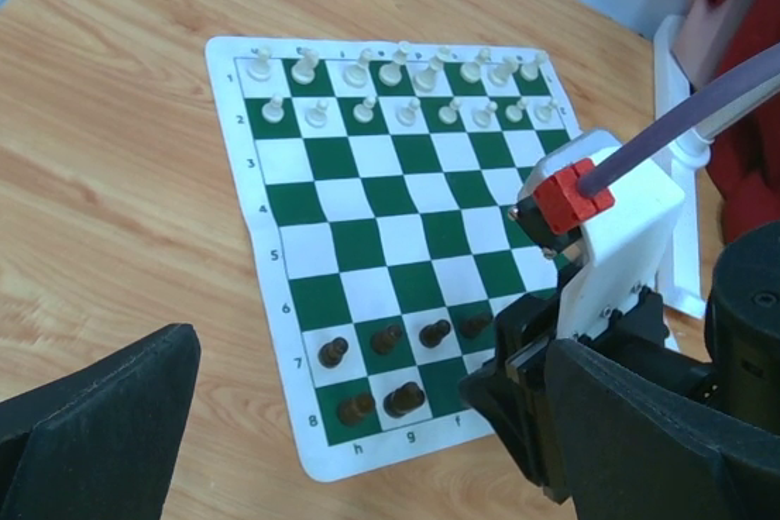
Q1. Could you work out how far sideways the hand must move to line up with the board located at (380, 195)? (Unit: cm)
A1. 0.2 cm to the right

